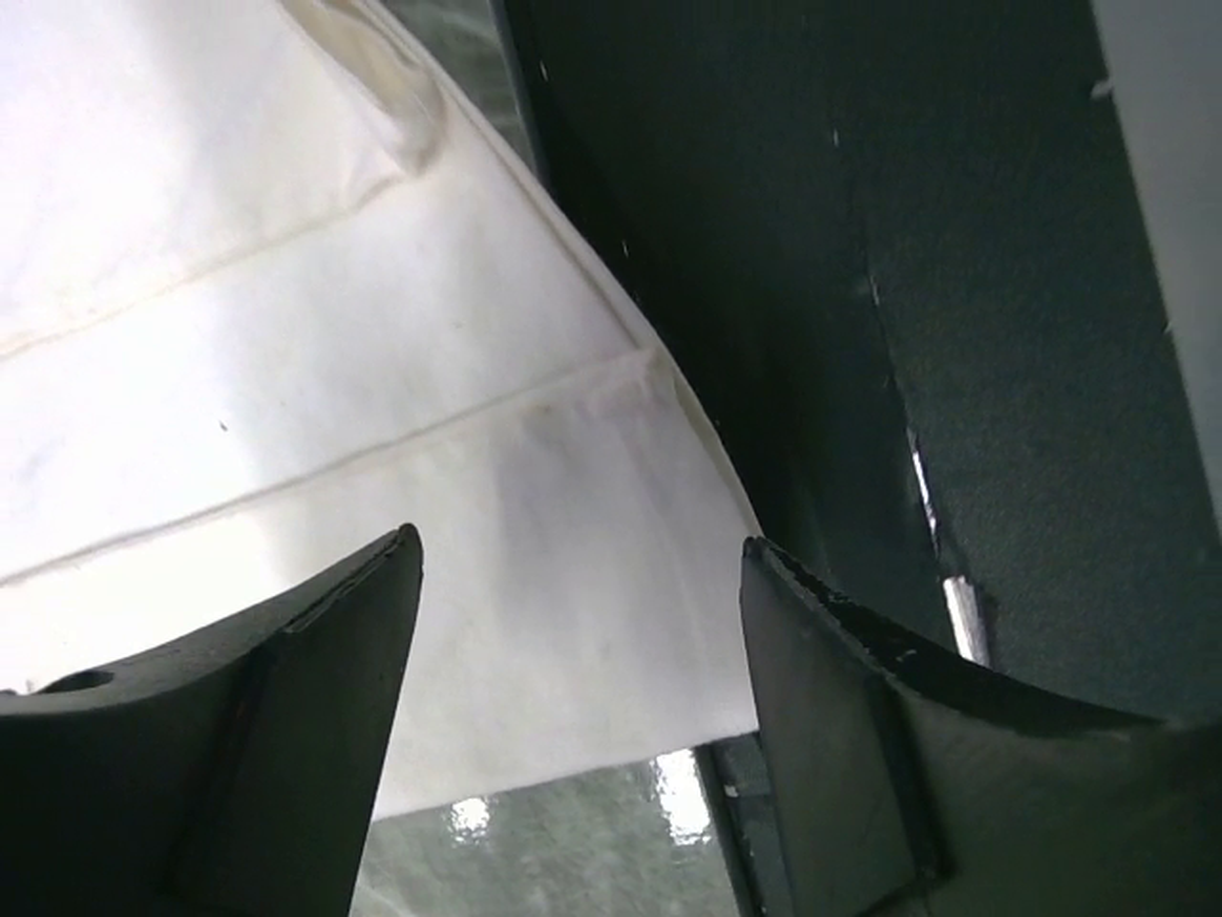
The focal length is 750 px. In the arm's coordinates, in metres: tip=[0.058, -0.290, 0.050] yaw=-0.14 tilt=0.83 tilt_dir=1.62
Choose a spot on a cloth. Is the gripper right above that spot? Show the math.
Cloth: pixel (308, 323)
Where the gripper would land: (617, 524)
Error right in the picture ≈ -0.083 m
Error up in the picture ≈ 0.051 m
Picture right, in the arm's axes = (cos(yaw), sin(yaw)) = (cos(-0.14), sin(-0.14)) = (0.990, -0.140)
Picture up, in the arm's axes = (-sin(yaw), cos(yaw)) = (0.140, 0.990)
Move = error right * picture right + error up * picture up = -0.083 * (0.990, -0.140) + 0.051 * (0.140, 0.990) = (-0.075, 0.062) m
Target = tip + move = (0.058, -0.290) + (-0.075, 0.062) = (-0.017, -0.228) m
Distance to move = sqrt((-0.075)^2 + 0.062^2) = 0.097 m
Lined up (within 0.02 m)? 0.097 >= 0.02, so no
